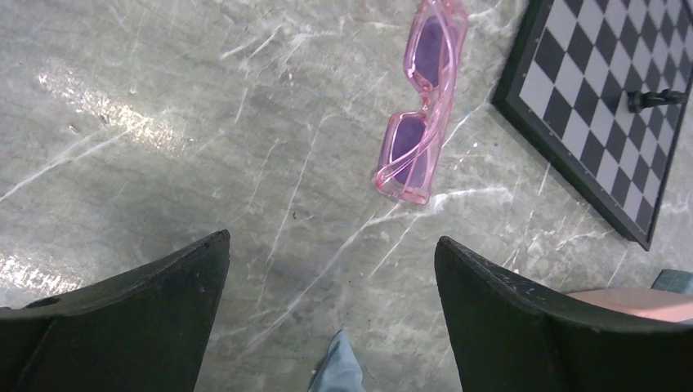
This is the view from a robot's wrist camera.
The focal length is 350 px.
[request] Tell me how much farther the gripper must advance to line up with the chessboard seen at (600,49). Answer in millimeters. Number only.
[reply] 251
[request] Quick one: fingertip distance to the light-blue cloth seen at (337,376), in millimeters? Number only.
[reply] 114
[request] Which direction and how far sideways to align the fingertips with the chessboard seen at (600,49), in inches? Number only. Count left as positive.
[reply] -10.0
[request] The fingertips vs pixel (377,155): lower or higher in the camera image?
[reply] lower
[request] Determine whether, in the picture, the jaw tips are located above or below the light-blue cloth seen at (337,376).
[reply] above
